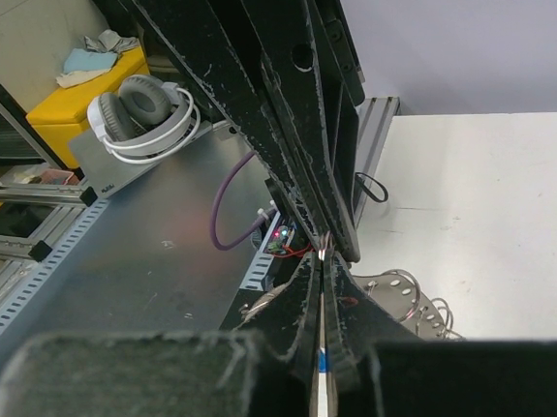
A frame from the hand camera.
(1) How far back is the spot at pixel [416, 252] relative to the spot at pixel [351, 107], as seen by the camera? Answer in inches. No need to be exact.
Solution: 11
(2) Hey, which is nearer the camera, the spot at pixel [60, 118] or the spot at pixel [340, 168]?
Solution: spot at pixel [340, 168]
(3) Let me know the depth of the spot at pixel [475, 382]. Answer in inches. No need to be exact.
Solution: 1
(4) Determine the distance from the spot at pixel [97, 242] to the spot at pixel [185, 222]. Answer in inches. No need to be exact.
Solution: 6
(5) How far are the spot at pixel [340, 168] and the spot at pixel [60, 118] from each other? Answer in inches. No need to be exact.
Solution: 96
(6) Depth reading at the spot at pixel [97, 242]? Answer in inches. No need to be exact.
Solution: 28
(7) Check whether the distance from the camera to the spot at pixel [185, 222] is below 20 inches.
Solution: No.
